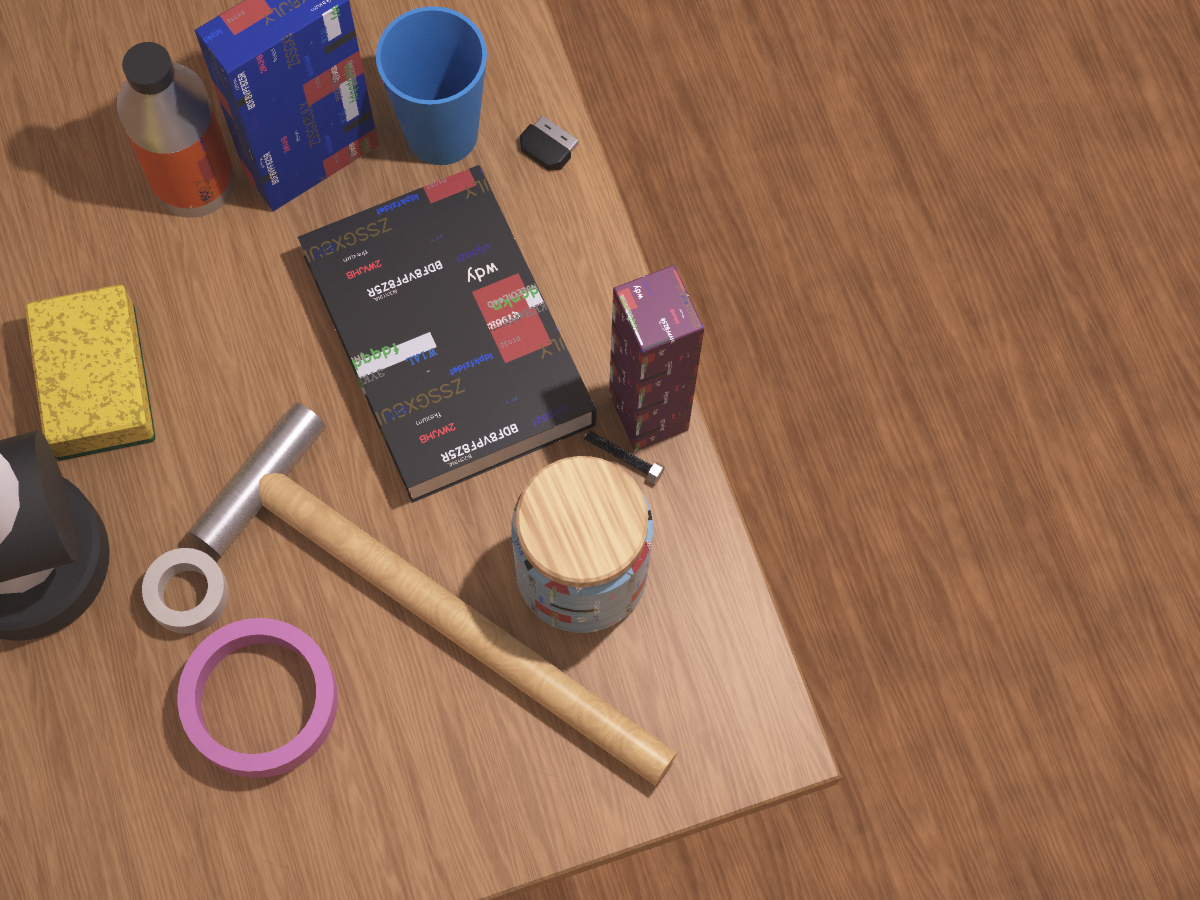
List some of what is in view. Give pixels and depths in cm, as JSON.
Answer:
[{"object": "box", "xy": [654, 356], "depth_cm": 117.4}]

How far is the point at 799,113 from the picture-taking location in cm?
240.6

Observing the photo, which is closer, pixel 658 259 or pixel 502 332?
pixel 502 332

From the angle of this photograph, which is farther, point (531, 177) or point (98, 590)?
point (531, 177)

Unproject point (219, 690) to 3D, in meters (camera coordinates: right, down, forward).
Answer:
(-0.243, 0.154, 1.275)

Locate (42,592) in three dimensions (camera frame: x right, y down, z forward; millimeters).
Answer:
(-351, 90, 1258)

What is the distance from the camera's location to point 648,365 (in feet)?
3.884

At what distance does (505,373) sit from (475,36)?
0.730 feet

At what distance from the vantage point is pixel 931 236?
2355 millimetres

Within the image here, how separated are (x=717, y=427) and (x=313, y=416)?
101.9 cm

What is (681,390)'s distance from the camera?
49.26 inches

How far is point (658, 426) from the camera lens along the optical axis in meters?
1.300

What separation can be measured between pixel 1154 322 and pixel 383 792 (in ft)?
4.503

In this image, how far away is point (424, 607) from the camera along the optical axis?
4.165 ft

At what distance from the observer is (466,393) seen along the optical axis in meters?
1.307

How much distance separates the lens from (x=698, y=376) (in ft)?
7.530

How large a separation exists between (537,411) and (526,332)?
0.056 m

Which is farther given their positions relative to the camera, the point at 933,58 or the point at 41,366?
the point at 933,58
